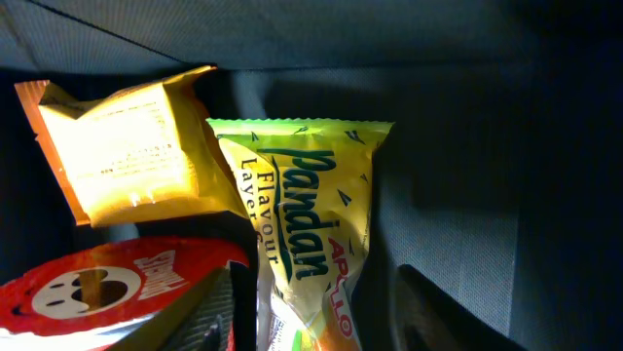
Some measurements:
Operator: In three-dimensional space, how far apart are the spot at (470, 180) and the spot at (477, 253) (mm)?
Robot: 28
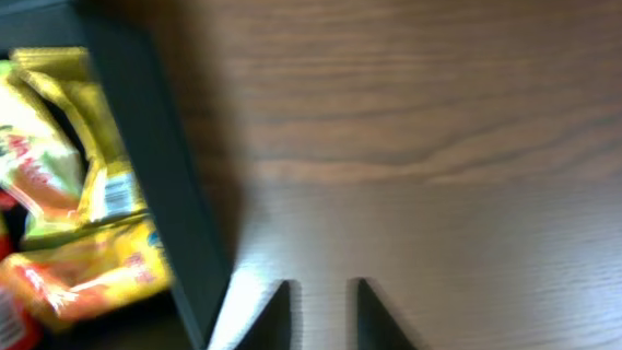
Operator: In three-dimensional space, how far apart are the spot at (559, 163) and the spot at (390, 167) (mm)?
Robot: 129
